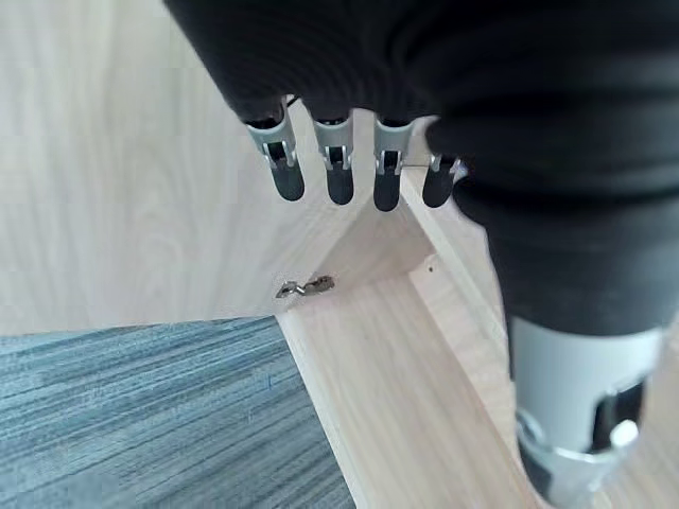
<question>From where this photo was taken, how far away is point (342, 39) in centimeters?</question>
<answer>6.0 cm.</answer>
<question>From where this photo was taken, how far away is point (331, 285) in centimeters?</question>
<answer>52.4 cm.</answer>
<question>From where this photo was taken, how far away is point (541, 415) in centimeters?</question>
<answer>7.5 cm.</answer>
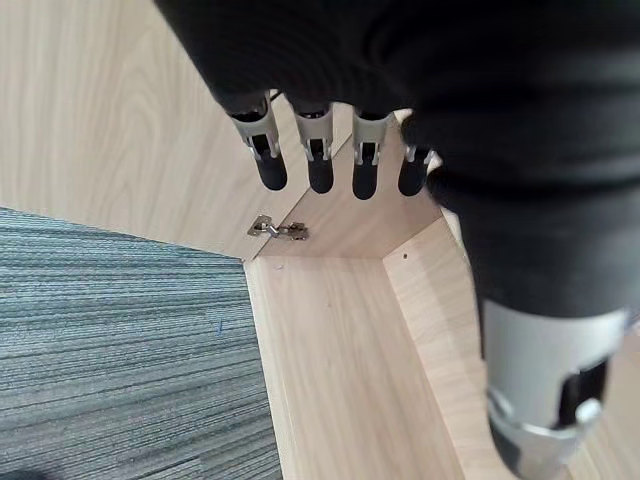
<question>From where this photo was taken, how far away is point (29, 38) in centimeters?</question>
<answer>18.7 cm.</answer>
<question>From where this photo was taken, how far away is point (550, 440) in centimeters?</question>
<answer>7.4 cm.</answer>
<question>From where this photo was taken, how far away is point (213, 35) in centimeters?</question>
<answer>6.6 cm.</answer>
